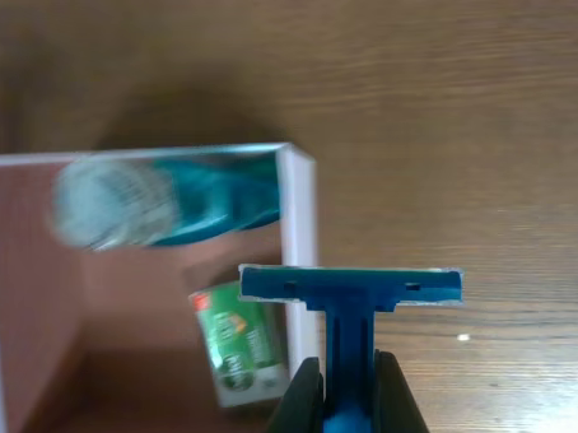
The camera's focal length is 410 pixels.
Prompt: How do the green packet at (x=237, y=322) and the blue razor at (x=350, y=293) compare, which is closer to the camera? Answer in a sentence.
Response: It looks like the blue razor is nearer.

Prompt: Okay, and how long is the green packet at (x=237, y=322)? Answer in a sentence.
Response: It comes to about 8.7 cm.

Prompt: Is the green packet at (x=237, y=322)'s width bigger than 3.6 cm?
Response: yes

